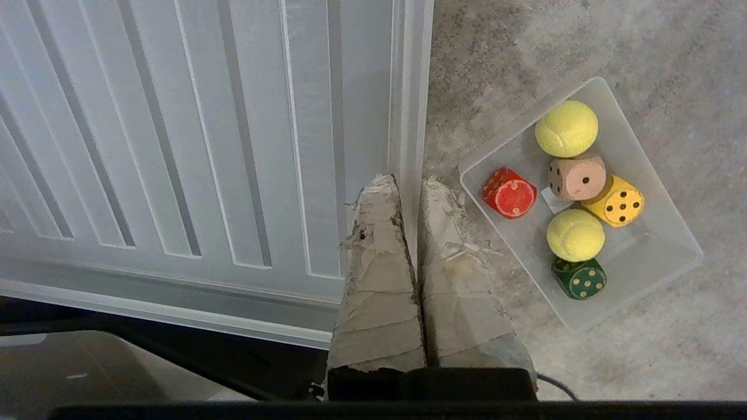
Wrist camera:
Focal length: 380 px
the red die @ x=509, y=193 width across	5.9 cm.
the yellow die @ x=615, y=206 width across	5.3 cm.
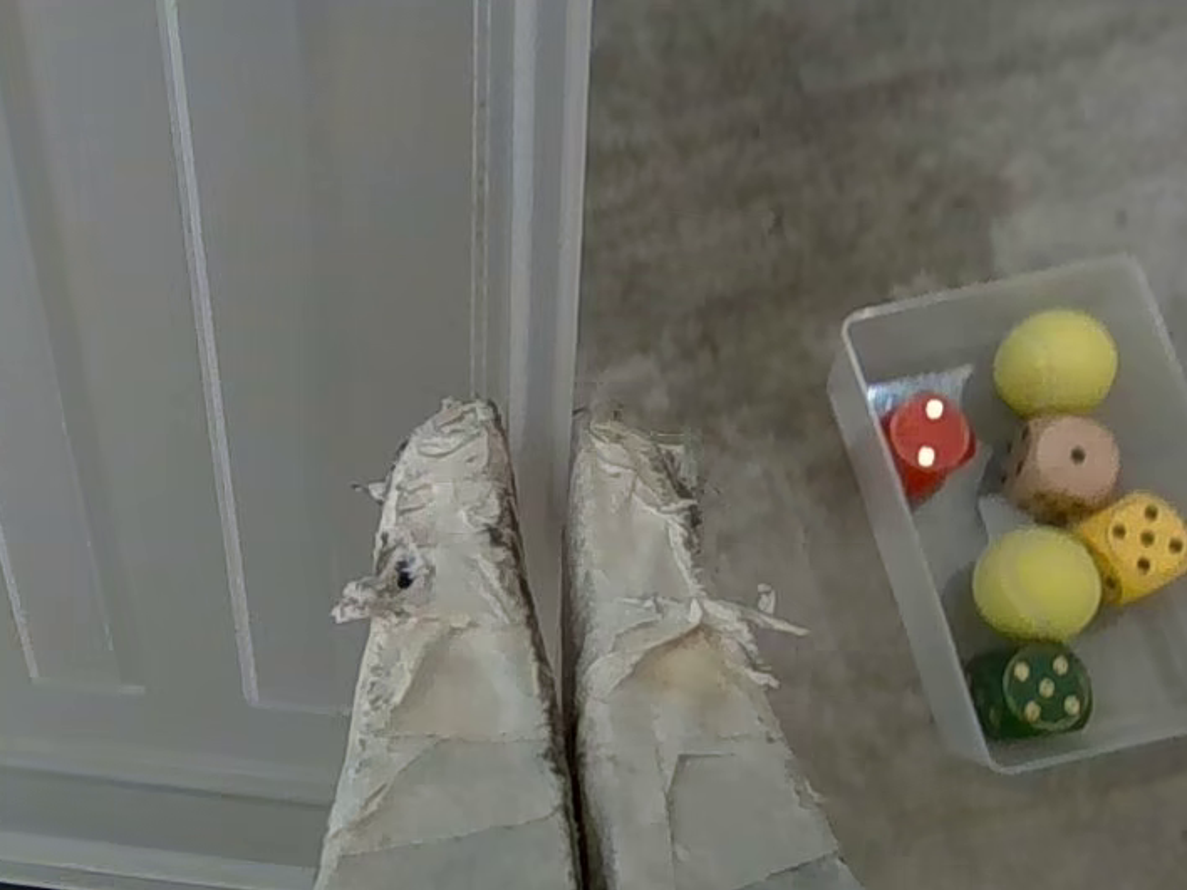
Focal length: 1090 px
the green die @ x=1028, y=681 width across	6.0 cm.
